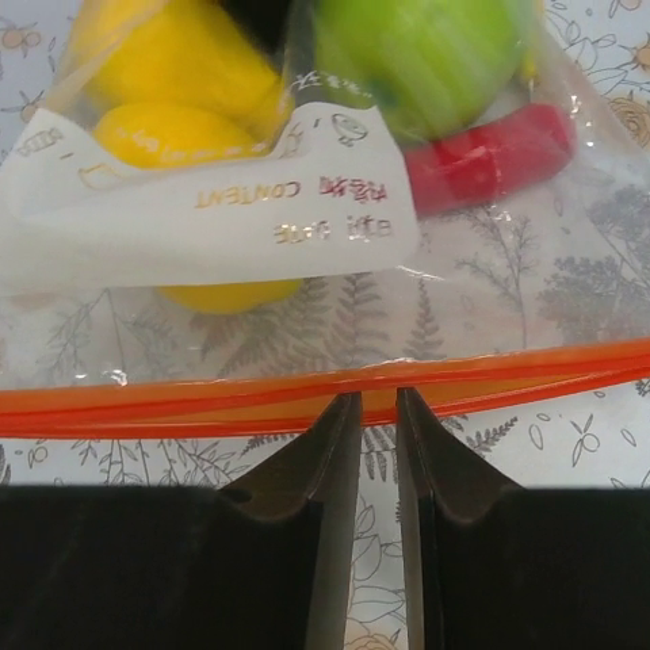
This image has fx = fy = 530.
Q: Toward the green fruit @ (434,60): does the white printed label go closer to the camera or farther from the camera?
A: Farther
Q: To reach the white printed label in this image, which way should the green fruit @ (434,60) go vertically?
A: Down
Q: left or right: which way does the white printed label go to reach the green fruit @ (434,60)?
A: Right
